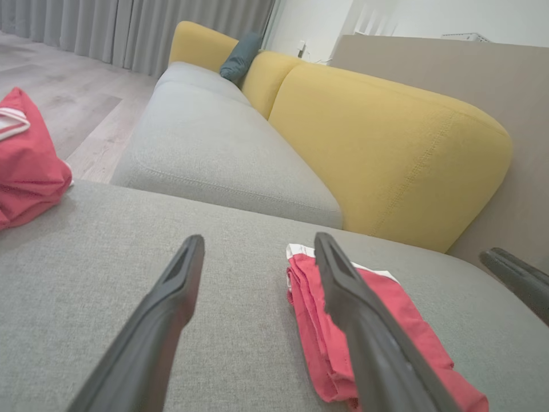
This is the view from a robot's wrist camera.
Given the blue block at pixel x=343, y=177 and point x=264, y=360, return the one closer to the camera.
not found
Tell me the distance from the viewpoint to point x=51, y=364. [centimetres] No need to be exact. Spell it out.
sixteen centimetres
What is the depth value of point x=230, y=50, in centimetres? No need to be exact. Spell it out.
two hundred forty-nine centimetres
